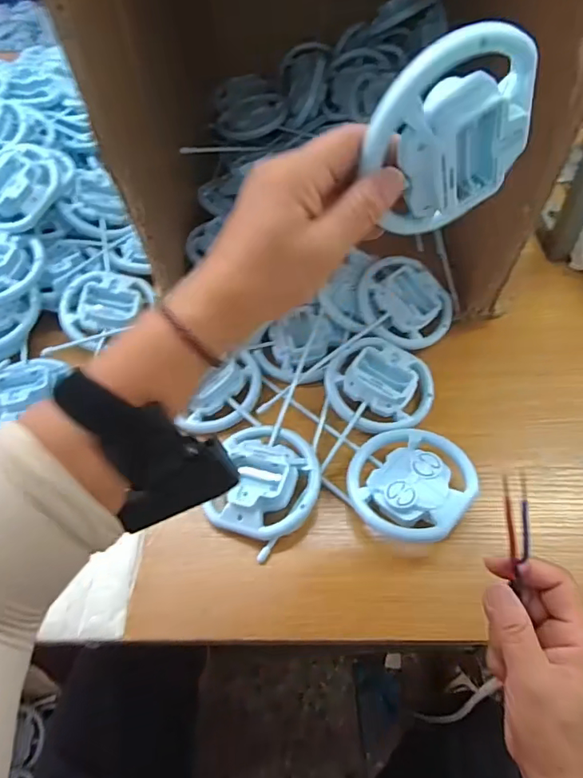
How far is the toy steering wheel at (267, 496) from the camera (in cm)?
44.6
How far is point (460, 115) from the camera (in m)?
0.25
